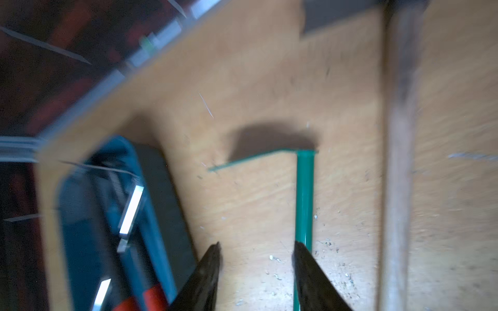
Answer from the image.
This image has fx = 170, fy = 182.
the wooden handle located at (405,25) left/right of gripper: Right.
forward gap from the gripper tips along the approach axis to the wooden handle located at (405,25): 15.6 cm.
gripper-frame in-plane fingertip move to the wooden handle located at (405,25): Right: 15.8 cm, then up: 11.9 cm.
